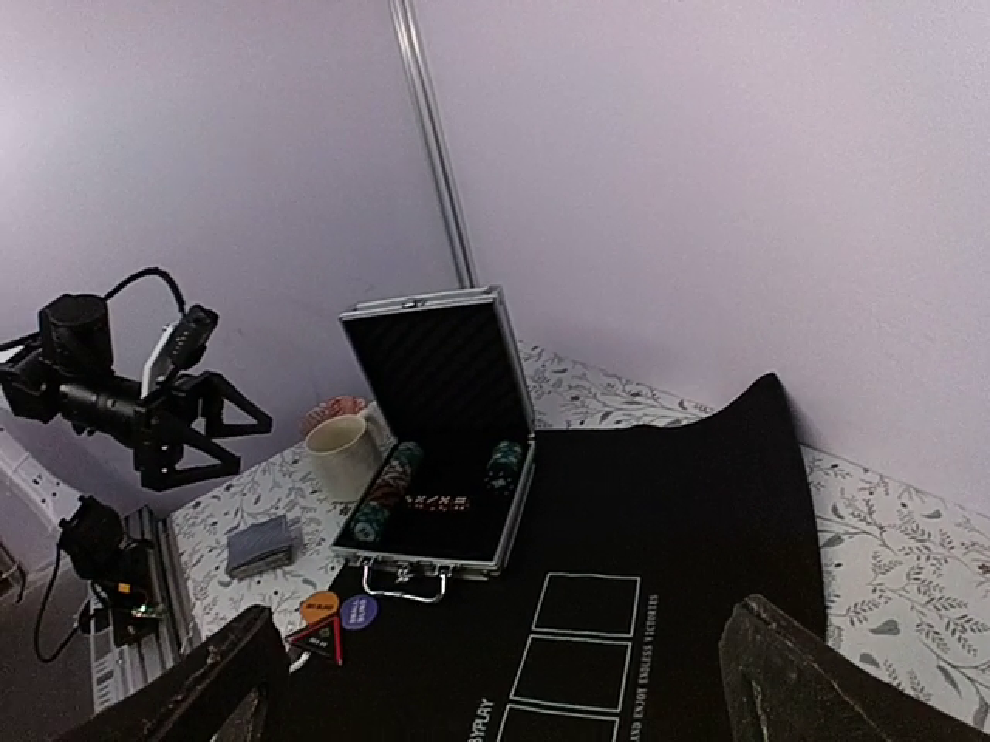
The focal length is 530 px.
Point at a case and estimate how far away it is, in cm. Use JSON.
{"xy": [438, 354], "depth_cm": 63.2}
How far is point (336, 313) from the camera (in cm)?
90.5
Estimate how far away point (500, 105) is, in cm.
75.2
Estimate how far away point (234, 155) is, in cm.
71.8
